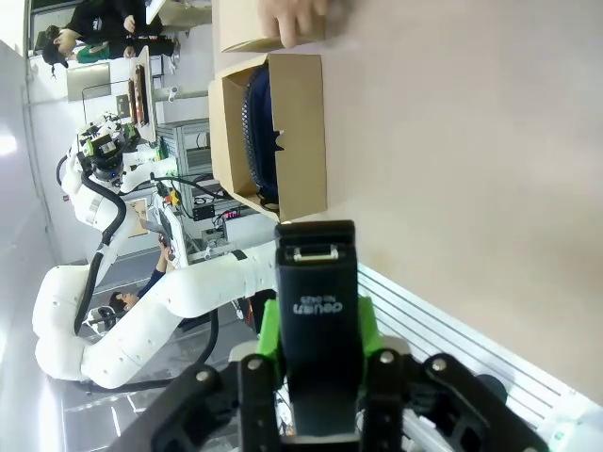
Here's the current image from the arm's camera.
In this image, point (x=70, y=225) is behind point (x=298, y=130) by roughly 451 cm.
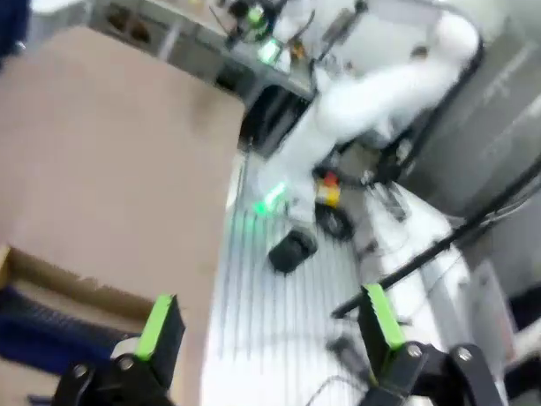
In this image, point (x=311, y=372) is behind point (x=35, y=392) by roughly 39 cm.
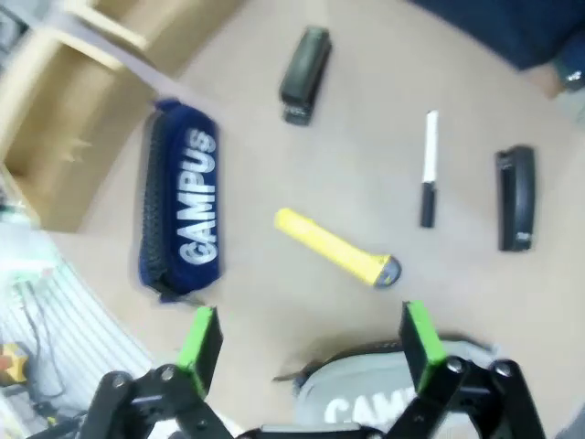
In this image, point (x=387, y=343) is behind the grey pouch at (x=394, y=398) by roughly 6 cm.
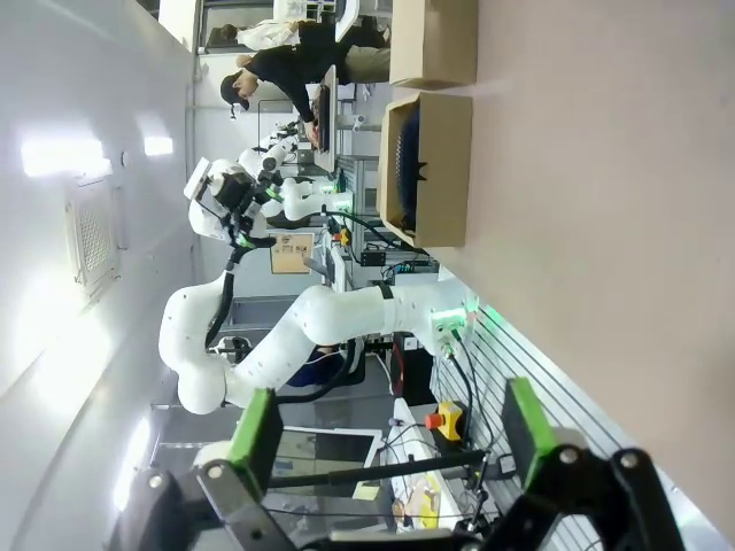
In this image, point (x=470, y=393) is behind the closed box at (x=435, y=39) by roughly 38 cm.
